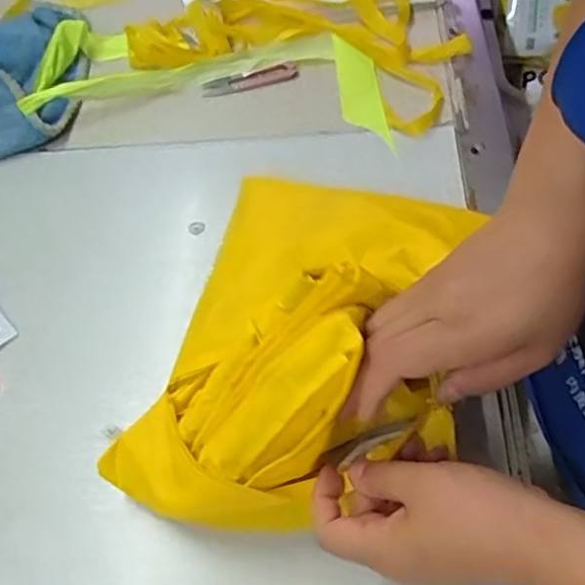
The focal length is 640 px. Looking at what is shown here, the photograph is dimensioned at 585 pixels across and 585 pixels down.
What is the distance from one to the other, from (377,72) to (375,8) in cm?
11.3

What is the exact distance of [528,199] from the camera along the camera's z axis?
325 millimetres

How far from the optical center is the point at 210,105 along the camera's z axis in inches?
27.94

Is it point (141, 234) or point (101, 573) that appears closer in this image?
point (101, 573)

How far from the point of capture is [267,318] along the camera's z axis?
36.6cm

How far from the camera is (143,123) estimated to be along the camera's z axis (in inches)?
27.36

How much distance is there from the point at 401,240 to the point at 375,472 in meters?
0.189

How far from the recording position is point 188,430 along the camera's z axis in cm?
39.2

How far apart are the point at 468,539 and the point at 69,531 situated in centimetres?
29.3

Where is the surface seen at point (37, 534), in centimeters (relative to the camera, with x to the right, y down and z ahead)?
(-18.2, 17.3, 44.6)

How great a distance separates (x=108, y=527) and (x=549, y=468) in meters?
0.317

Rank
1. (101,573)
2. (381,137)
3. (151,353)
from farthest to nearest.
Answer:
(381,137)
(151,353)
(101,573)

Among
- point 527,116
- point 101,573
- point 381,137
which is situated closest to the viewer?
point 101,573

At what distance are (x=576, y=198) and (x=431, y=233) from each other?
172mm

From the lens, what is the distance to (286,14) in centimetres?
76.4

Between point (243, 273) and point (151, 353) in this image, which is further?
point (151, 353)

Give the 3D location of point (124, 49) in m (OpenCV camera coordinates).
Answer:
(-0.193, -0.276, 0.773)

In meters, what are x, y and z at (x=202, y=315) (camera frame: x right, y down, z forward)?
(-0.065, 0.018, 0.467)

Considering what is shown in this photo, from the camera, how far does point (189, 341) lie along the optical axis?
1.506ft

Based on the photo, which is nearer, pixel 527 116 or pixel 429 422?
pixel 429 422

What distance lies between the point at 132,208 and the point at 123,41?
0.262 meters

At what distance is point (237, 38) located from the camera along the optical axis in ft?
2.449

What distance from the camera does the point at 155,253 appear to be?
0.590 m
